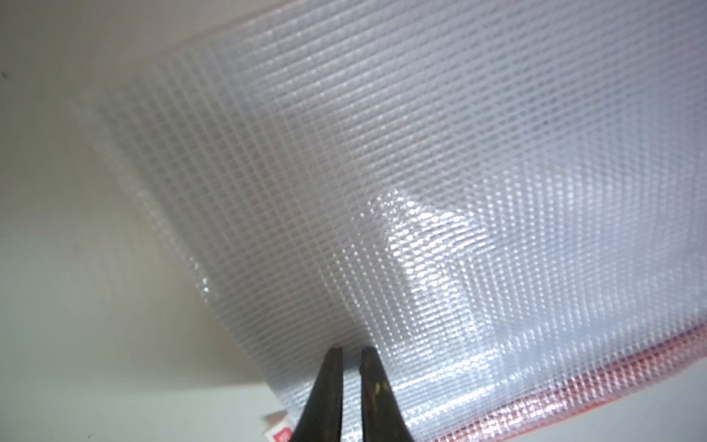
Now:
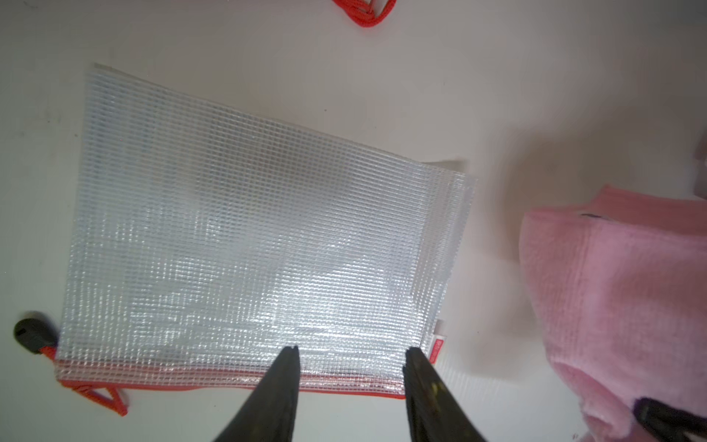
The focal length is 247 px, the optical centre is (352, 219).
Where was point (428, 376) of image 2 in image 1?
on the gripper
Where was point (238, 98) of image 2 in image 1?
out of view
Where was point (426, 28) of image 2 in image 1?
out of view
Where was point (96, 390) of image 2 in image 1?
out of view
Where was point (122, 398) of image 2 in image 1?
out of view
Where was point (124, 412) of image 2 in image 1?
out of view
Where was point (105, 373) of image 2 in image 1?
out of view
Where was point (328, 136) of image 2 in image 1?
out of view
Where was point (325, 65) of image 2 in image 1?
out of view
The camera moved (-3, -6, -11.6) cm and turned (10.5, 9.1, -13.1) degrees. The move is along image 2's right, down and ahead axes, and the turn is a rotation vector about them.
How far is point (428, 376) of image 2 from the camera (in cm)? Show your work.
Same point in image 1: it moves with the camera, so can't triangulate
Estimated depth ~ 7.7 cm
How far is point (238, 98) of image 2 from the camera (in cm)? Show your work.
Same point in image 1: out of view, so can't triangulate
Estimated depth ~ 14.9 cm
